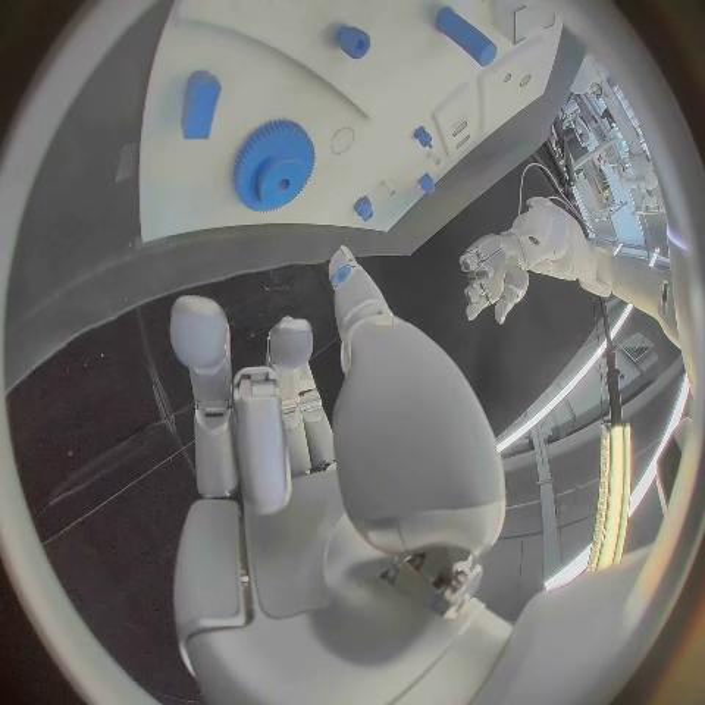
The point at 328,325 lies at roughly 88 cm from the camera.
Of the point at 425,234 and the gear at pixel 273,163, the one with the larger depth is the point at 425,234.
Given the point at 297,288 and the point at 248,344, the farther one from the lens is the point at 297,288.
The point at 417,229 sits 50 cm from the camera.
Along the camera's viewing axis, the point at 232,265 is 19 cm out.
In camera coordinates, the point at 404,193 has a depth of 27 cm.
